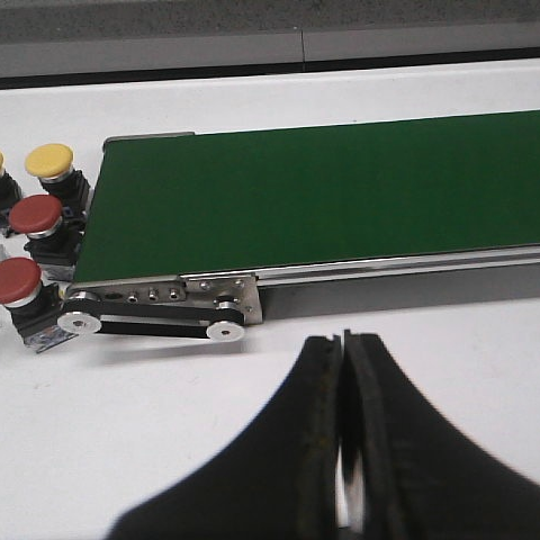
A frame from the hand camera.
Input: Does the yellow cap at (50, 160) fit in 6 centimetres of space side to side? True or false?
Output: true
Input: Between the yellow cap at (50, 160) and the red button at (12, 280), which is further from where the shot was taken? Tell me briefly.
Output: Farther: the yellow cap
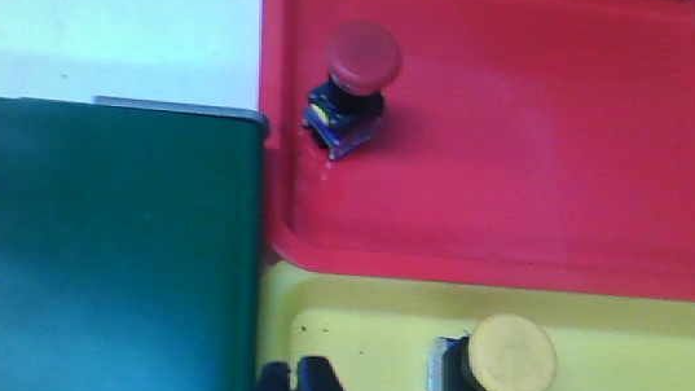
Input: Does the red button at (363, 55) fit in 7 centimetres of space side to side? True or false?
Output: true
Input: Between the red tray and the yellow button at (511, 355), which is further from where the shot was taken? Tell me briefly.
Output: Farther: the red tray
